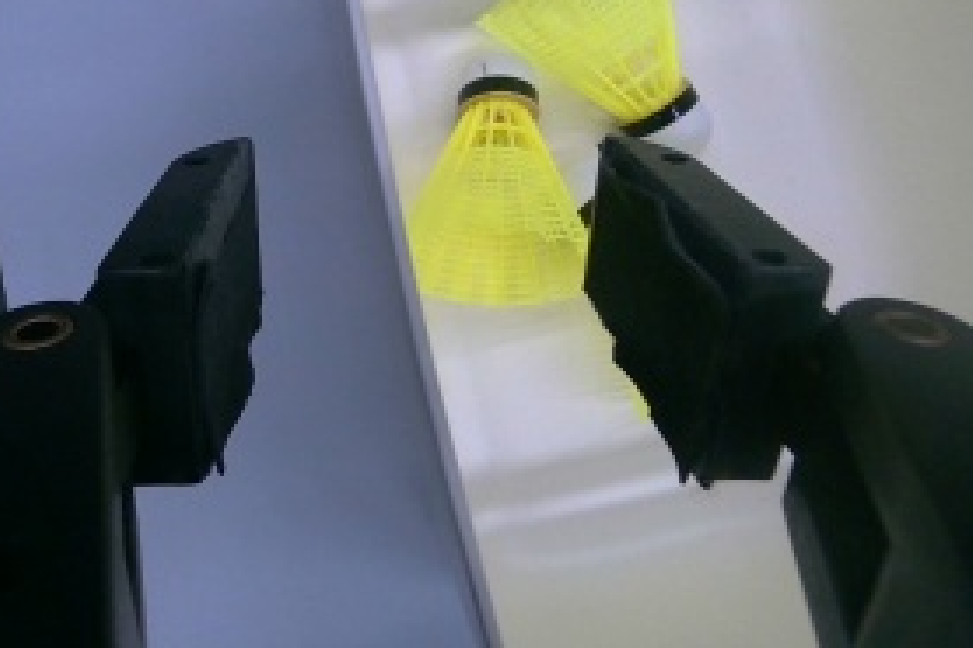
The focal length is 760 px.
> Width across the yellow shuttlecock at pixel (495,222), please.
4.3 cm.
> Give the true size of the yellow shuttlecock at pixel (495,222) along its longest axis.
7.5 cm.
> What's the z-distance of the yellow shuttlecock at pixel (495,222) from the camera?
23.1 cm.
